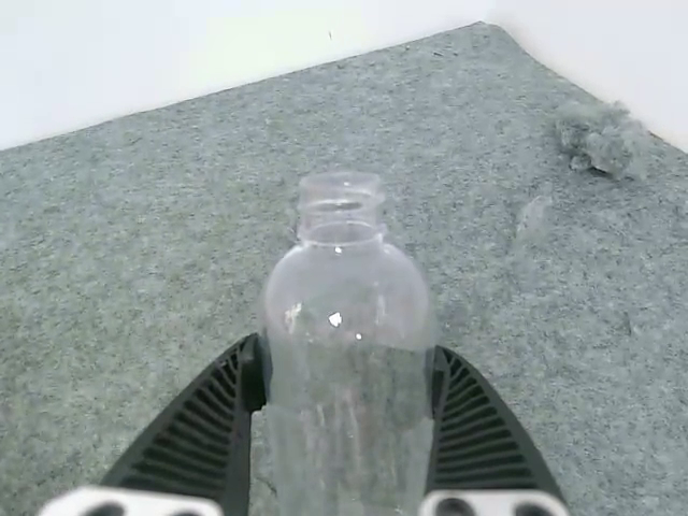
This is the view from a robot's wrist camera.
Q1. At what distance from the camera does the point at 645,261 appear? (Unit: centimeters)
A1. 29.6 cm

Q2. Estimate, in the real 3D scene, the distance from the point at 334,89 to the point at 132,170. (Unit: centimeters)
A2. 17.6 cm

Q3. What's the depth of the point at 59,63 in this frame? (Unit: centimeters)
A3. 36.7 cm

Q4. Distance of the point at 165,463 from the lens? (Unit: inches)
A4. 3.4 in

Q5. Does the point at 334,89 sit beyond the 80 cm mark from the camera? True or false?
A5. false

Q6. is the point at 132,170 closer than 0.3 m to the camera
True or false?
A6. false

